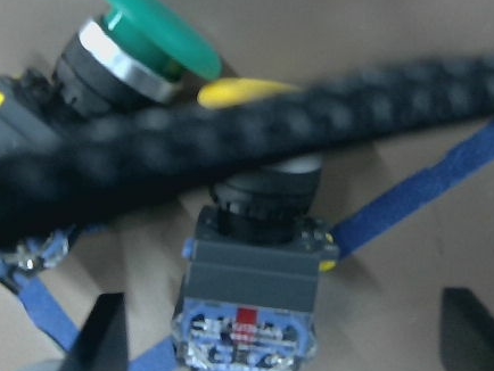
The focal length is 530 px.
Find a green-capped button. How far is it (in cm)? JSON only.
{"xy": [140, 24], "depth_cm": 12.3}
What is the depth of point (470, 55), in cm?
15.4
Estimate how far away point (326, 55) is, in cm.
15.5
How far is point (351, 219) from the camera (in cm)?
16.0
